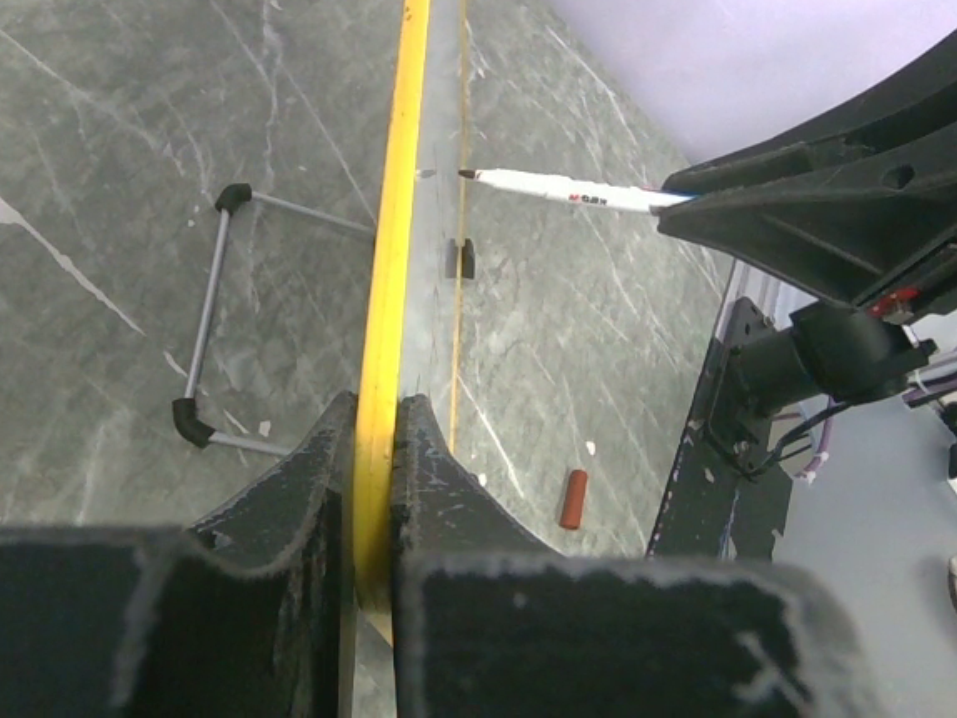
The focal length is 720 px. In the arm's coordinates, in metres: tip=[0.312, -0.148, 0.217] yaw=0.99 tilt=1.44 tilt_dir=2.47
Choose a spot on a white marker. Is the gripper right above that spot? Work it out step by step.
White marker: pixel (622, 200)
Where the gripper would land: (128, 572)
Error right in the image ≈ 0.119 m
Error up in the image ≈ 0.123 m
Image right, in the arm's axes = (cos(yaw), sin(yaw)) = (cos(0.99), sin(0.99)) = (0.549, 0.836)
Image up, in the arm's axes = (-sin(yaw), cos(yaw)) = (-0.836, 0.549)
Move = error right · image right + error up · image up = 0.119 · (0.549, 0.836) + 0.123 · (-0.836, 0.549) = (-0.037, 0.167) m
Target = tip + move = (0.312, -0.148) + (-0.037, 0.167) = (0.275, 0.019) m
Distance to move = √((-0.037)² + 0.167²) = 0.171 m
Lined up (within 0.02 m)? 0.171 ≥ 0.02, so no
